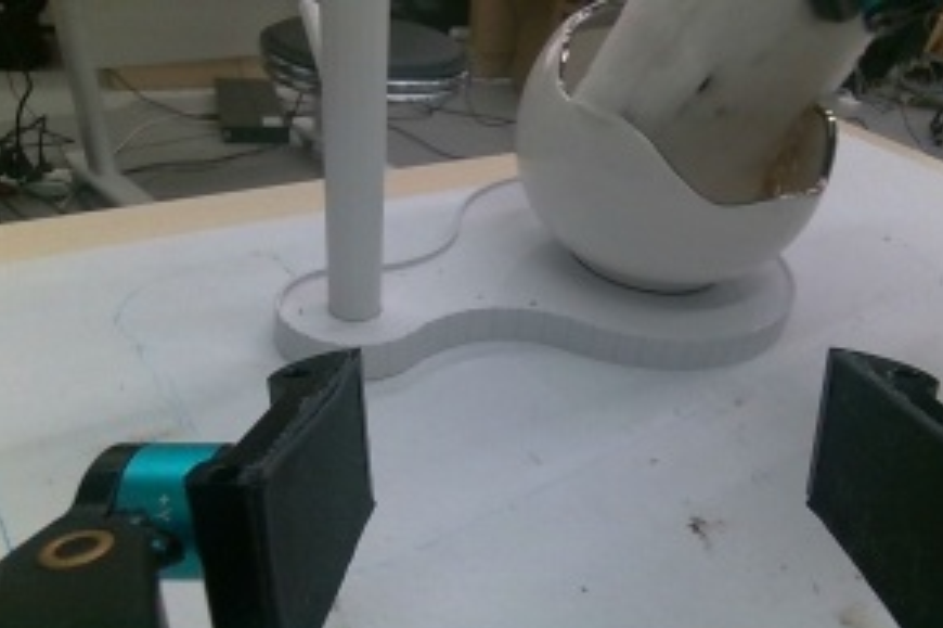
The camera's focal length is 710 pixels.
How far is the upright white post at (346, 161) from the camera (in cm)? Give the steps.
Real size ≈ 1.8 cm
Endpoints: (326, 161), (382, 161)
Size in pixels = 382 - 326 = 56 px
Distance = focal length × real size / size in pixels = 710 × 1.8 / 56 = 22.8 cm
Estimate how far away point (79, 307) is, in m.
0.27
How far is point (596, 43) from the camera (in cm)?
29.9
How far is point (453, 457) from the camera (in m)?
0.23
